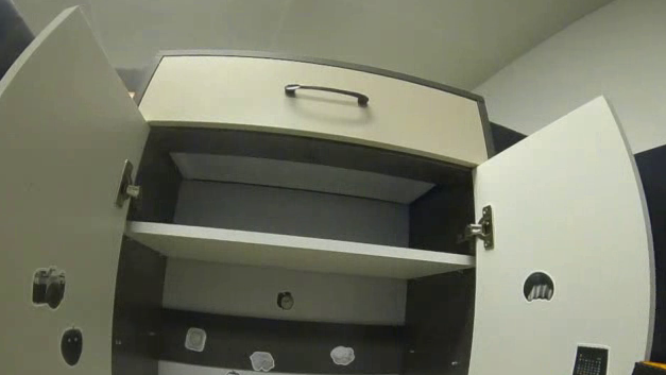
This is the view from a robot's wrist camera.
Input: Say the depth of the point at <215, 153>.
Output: 587 millimeters
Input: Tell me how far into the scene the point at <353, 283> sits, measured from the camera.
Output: 806 millimeters
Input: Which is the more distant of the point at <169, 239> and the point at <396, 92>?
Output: the point at <396, 92>
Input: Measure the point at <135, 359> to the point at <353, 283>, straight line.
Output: 542 millimeters
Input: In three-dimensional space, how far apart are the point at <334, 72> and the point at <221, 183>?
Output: 449 millimeters
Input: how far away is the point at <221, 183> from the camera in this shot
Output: 832 millimeters
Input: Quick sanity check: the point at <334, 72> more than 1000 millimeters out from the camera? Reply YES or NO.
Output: NO
